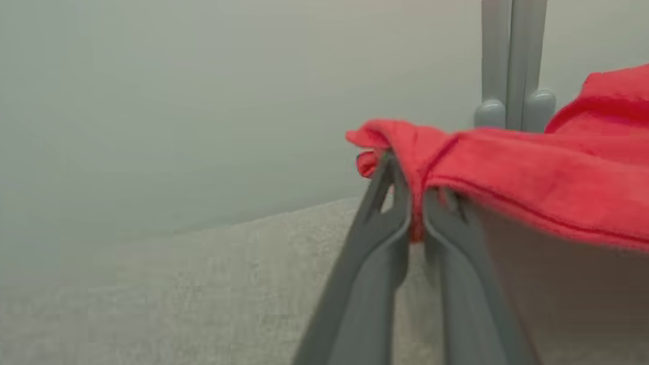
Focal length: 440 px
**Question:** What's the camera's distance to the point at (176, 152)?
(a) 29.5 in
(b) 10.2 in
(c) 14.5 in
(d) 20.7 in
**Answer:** d

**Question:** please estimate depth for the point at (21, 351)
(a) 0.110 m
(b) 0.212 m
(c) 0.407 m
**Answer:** b

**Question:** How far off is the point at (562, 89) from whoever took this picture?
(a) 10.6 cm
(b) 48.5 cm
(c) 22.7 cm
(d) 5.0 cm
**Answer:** b

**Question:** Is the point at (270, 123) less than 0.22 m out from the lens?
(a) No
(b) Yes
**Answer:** a

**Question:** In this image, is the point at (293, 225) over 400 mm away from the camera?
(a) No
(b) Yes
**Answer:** a

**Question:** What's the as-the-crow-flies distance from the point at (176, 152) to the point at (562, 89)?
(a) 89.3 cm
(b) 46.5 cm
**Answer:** b

